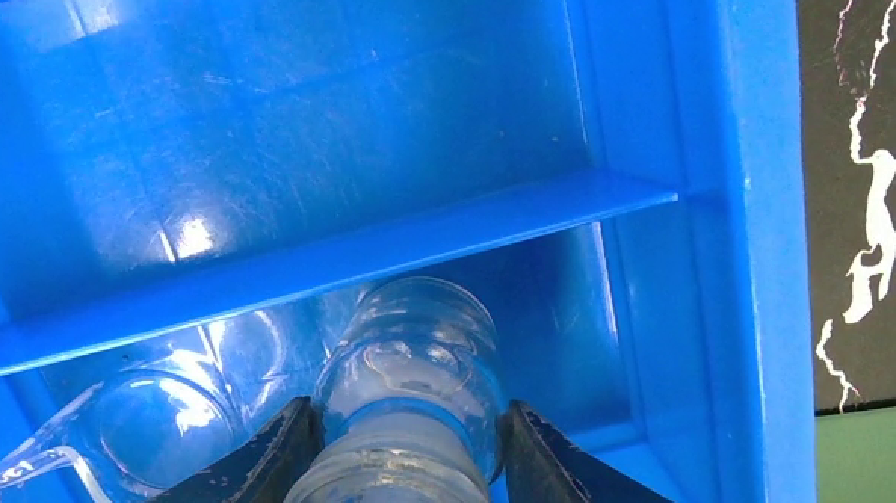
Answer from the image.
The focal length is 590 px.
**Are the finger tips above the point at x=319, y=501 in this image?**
yes

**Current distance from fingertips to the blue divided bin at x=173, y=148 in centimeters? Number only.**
9.9

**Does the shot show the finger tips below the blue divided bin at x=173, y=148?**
yes

